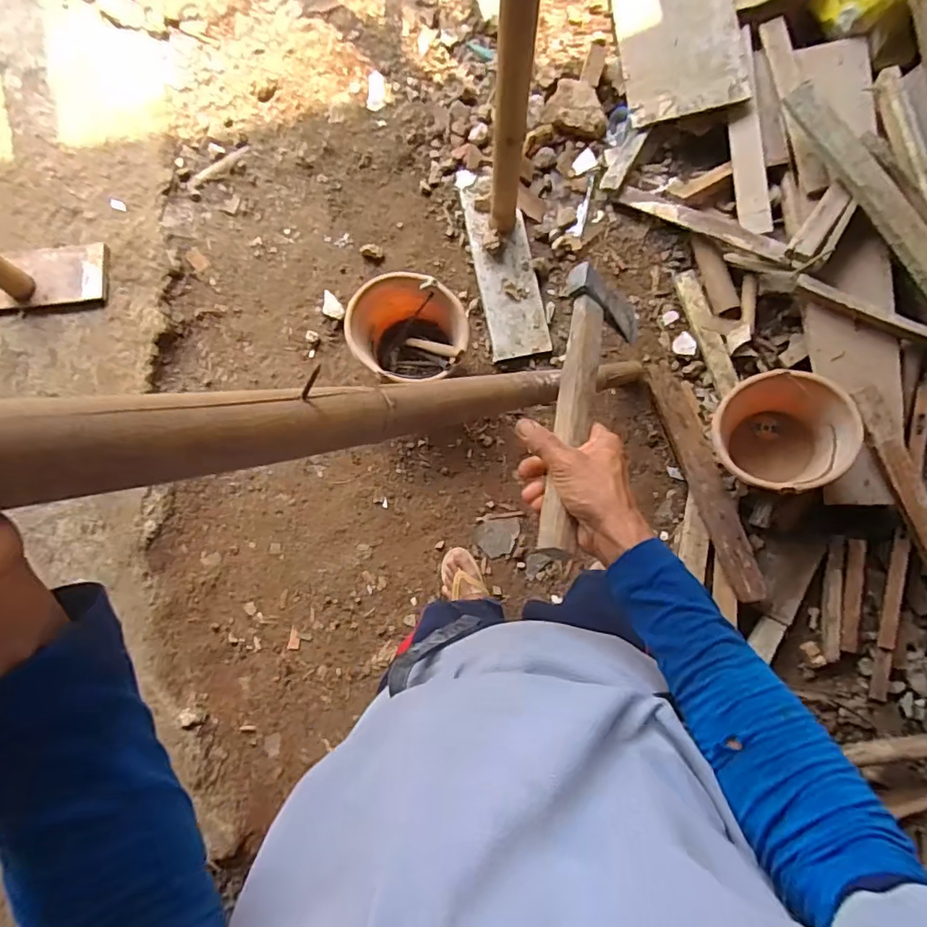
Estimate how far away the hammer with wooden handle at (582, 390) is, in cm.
53.0
